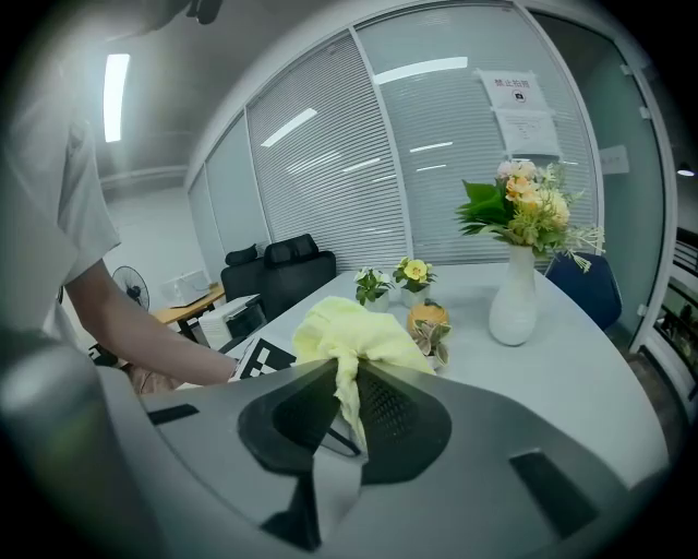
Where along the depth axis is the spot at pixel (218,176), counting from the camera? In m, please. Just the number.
1.45
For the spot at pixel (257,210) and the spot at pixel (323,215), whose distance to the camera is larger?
spot at pixel (257,210)
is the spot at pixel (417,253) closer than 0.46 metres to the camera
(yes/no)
No.
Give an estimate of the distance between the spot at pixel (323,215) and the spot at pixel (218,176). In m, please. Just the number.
1.62
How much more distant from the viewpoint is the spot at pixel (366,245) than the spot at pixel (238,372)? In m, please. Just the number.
0.83
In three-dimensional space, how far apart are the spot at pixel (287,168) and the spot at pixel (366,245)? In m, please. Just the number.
0.81
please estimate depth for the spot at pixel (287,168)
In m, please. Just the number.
1.02
